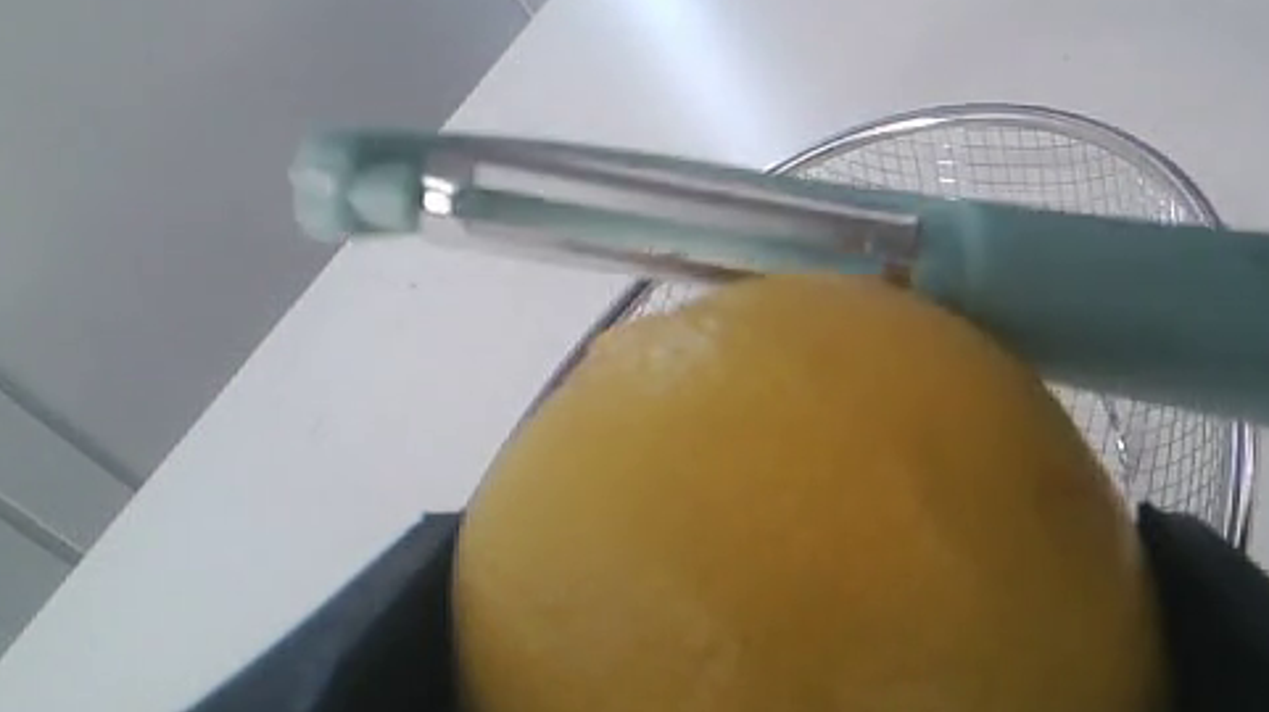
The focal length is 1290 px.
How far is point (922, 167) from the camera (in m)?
0.438
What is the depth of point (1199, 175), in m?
0.448
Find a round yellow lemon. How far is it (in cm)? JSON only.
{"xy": [805, 599], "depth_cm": 8.8}
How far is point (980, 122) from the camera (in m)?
0.410
